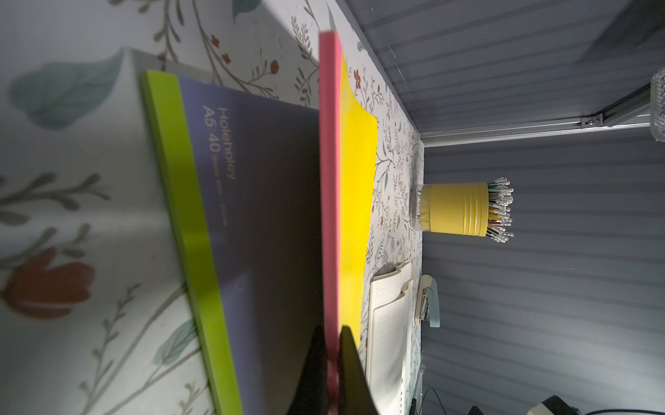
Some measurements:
(1) The spot at pixel (193, 236) from the spot at pixel (198, 46), distance? Measure in mm.
Solution: 72mm
(2) Is the spot at pixel (218, 291) located more distant from the camera compared to the spot at pixel (125, 310)? Answer yes or no.
Solution: Yes
(3) Depth to the spot at pixel (466, 400), please. Measure in mm.
Solution: 811mm
